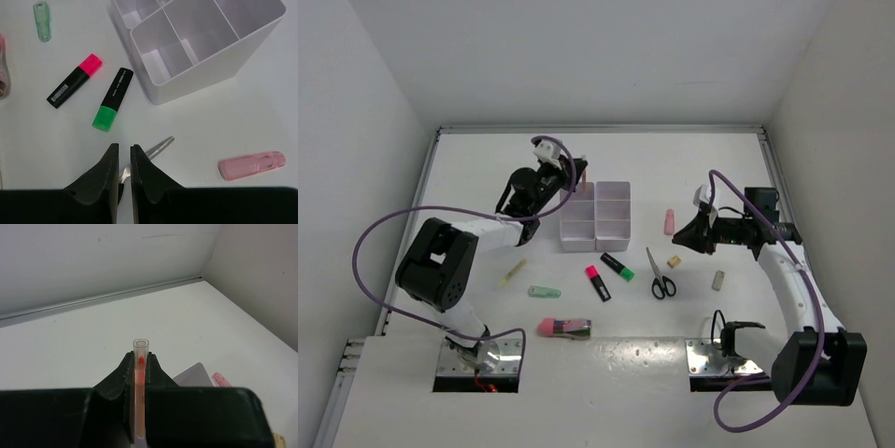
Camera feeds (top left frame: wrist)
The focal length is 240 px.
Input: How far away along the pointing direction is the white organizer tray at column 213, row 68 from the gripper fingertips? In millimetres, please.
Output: 158
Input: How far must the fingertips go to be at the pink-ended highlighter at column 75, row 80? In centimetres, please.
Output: 24.3
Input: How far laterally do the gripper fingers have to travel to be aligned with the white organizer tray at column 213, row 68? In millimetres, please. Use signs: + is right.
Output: 112
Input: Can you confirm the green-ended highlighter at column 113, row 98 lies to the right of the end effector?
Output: no
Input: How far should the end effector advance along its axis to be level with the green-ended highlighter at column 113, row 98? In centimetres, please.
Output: 16.9
